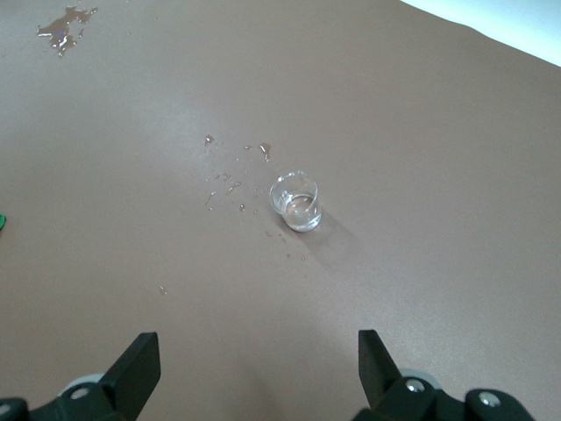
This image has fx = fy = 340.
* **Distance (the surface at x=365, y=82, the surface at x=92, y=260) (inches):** 17.3
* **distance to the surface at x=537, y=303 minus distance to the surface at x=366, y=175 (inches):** -3.5
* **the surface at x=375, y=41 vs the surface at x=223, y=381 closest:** surface at x=223, y=381
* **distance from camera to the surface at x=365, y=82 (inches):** 17.9
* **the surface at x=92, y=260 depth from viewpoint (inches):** 17.9
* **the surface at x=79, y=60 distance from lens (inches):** 24.8
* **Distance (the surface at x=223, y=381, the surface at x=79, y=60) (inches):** 24.7
